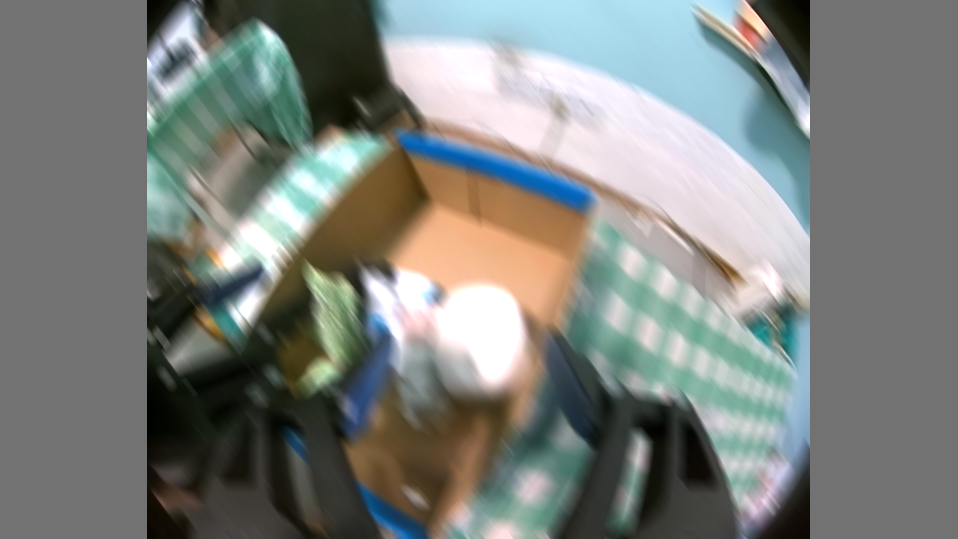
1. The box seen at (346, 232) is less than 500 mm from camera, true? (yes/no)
Yes
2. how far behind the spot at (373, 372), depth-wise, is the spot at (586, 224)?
About 107 mm
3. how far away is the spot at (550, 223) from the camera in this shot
About 258 mm
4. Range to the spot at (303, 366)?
About 245 mm
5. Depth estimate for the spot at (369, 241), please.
About 292 mm
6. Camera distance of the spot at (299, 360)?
About 239 mm
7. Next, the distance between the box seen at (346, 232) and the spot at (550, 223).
About 217 mm
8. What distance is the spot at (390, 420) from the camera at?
About 223 mm
